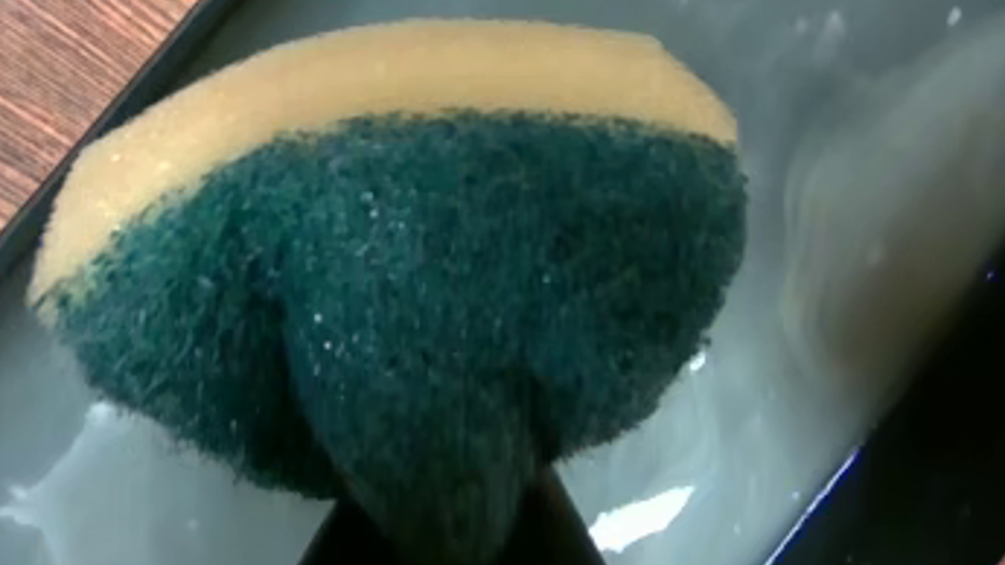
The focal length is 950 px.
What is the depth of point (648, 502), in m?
0.205
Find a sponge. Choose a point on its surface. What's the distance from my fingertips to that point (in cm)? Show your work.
Where the fingertips would meet: pixel (448, 491), depth: about 9.5 cm
Sponge: pixel (388, 257), depth: about 7.2 cm
Ahead = object depth - fingertip depth = 7.2 - 9.5 = -2.3 cm
Right of the fingertips: about -0.4 cm
Down from the fingertips: about -2.6 cm
Total distance = sqrt(ahead^2 + right^2 + down^2) = sqrt((-2.3)^2 + (-0.4)^2 + (-2.6)^2) = 3.5 cm
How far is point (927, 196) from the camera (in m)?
0.215
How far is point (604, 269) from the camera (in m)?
0.075
